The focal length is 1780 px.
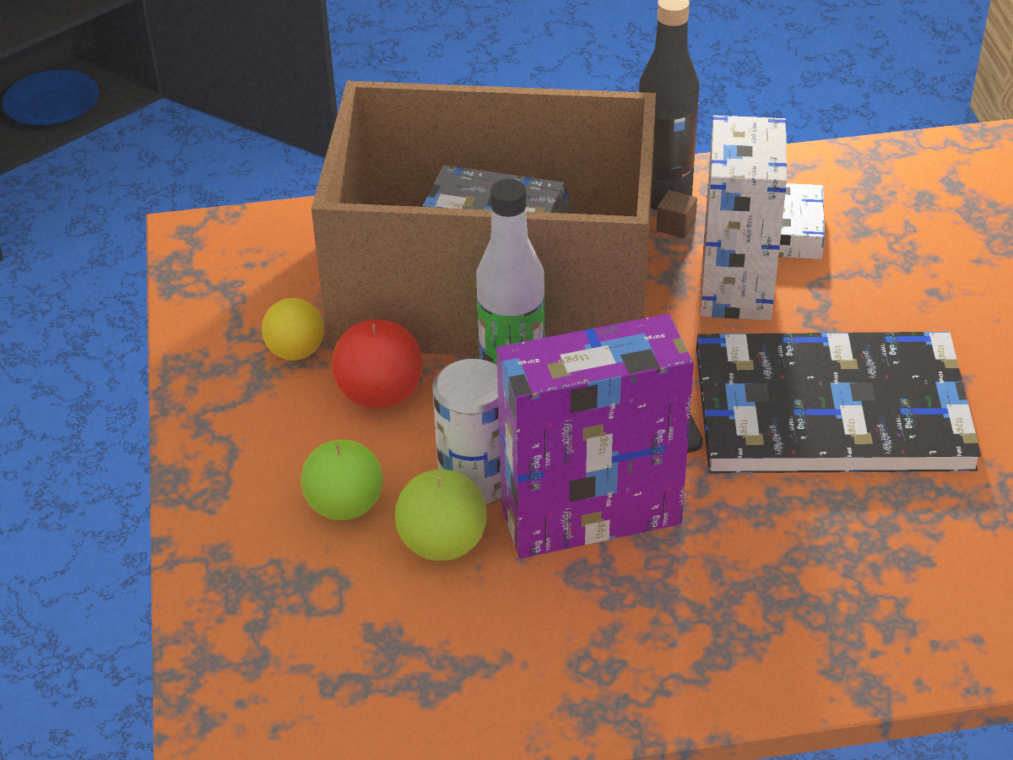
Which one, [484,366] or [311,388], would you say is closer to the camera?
[484,366]

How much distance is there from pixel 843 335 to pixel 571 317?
0.850 feet

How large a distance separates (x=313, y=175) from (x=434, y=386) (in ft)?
4.90

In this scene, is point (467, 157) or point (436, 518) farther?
point (467, 157)

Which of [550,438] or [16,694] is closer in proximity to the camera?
[550,438]

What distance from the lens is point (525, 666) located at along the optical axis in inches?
56.45

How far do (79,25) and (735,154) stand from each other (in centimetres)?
184.0

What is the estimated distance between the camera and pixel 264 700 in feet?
4.64

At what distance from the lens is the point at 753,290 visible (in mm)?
1700

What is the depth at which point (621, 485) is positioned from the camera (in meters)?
1.48

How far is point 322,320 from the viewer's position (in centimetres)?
168.9

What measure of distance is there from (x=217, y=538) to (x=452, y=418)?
9.27 inches

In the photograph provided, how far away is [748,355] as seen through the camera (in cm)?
166.3

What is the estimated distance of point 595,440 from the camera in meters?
1.44

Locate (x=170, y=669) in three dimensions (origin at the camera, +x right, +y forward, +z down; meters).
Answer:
(-0.271, 1.439, 0.233)

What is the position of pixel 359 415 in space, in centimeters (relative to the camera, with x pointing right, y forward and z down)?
(-13.6, 164.4, 3.2)

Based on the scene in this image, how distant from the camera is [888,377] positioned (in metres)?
1.64
